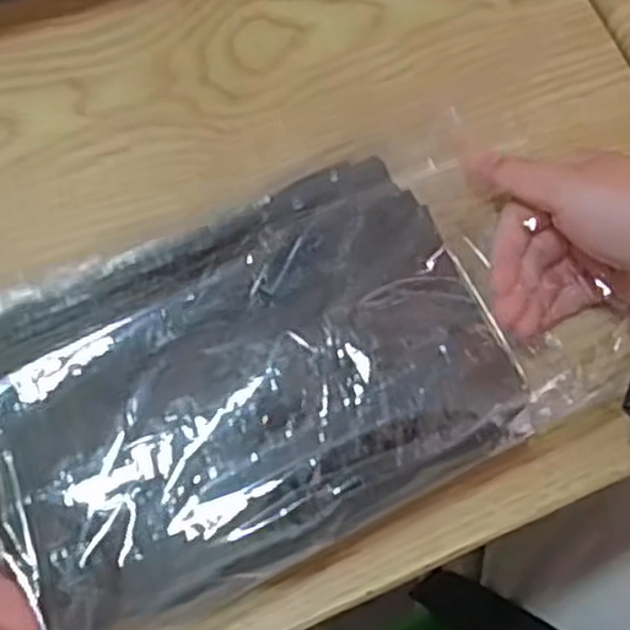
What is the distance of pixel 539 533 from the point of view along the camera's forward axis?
22.60 inches

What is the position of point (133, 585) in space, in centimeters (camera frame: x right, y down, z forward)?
(-6.4, 9.5, 32.1)

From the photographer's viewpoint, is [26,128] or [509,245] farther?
[26,128]

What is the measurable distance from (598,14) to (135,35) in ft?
0.880

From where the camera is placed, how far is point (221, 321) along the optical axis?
1.160ft

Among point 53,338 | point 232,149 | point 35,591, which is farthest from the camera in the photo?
point 232,149

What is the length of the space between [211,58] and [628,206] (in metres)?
0.241

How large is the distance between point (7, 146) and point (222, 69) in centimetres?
11.6

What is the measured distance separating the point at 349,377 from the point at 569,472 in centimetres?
11.5

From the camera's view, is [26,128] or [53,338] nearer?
[53,338]

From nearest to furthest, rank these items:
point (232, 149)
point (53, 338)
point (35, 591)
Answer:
point (35, 591), point (53, 338), point (232, 149)

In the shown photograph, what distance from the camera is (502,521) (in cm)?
36.5

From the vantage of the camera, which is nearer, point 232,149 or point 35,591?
point 35,591

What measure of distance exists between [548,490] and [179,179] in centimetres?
23.0

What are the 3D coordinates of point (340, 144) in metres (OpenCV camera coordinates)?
(0.014, -0.089, 0.421)

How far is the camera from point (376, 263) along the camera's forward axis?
0.354 meters

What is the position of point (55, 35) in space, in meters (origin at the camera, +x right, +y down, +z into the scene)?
(-0.142, -0.156, 0.458)

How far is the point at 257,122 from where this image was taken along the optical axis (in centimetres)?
43.2

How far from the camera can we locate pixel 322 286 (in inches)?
13.88

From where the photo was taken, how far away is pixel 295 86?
43.9cm

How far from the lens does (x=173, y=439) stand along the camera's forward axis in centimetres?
33.6

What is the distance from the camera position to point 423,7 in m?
0.457

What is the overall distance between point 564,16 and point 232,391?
0.968ft
